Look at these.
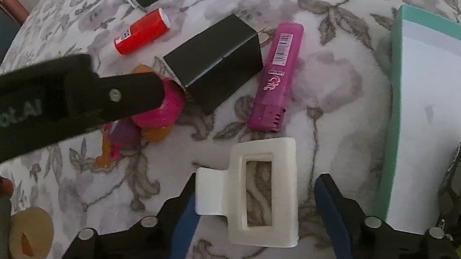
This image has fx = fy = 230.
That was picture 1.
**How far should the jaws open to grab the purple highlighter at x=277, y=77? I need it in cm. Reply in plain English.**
Maybe 2.0 cm.

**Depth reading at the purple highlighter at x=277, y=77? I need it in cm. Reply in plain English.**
Depth: 13.9 cm.

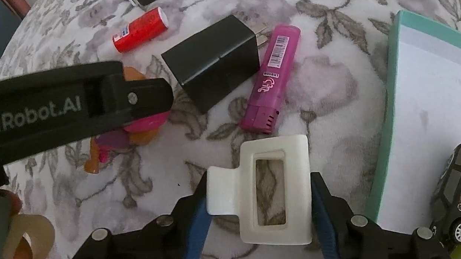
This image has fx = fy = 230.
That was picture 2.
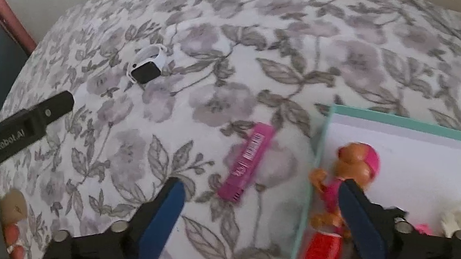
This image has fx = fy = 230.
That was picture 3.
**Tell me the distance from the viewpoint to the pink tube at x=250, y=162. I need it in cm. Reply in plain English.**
Depth: 20.7 cm.

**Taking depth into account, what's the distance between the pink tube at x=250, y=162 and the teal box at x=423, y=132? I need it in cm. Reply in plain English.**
Best guess: 17.5 cm.

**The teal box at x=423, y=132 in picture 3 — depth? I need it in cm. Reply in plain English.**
Somewhere near 18.5 cm.

